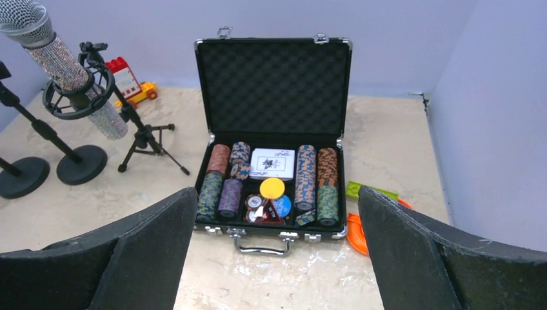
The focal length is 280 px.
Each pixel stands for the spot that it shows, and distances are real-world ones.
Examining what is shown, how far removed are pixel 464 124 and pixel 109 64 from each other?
819 millimetres

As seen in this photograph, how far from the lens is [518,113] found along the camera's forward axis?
40.6 cm

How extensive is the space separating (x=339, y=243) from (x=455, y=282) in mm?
465

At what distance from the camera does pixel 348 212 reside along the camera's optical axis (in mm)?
535

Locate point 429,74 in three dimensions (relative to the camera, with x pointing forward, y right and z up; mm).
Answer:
(697, 379, 211)

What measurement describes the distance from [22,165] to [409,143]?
0.908 meters

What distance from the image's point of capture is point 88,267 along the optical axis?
0.066 metres

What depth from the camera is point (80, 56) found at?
419 millimetres

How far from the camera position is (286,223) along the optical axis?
1.737ft

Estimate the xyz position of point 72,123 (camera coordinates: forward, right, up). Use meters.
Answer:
(0.754, -0.562, 0.097)

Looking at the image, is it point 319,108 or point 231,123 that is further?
point 231,123

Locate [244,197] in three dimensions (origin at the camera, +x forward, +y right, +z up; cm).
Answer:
(56.4, -7.0, -7.7)

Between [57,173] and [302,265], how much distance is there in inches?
23.30

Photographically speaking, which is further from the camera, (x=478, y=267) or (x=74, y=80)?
(x=74, y=80)

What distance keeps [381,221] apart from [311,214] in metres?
0.396

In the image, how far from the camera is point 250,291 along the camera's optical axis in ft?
1.557

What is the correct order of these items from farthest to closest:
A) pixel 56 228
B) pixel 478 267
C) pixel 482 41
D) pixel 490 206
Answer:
pixel 56 228 > pixel 482 41 > pixel 490 206 > pixel 478 267

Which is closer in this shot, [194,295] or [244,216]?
[194,295]

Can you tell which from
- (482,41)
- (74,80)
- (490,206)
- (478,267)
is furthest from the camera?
(482,41)

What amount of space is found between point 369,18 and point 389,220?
2.058 ft

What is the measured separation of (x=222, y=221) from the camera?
0.539 metres

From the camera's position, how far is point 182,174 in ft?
2.065

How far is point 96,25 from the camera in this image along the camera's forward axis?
2.431 ft
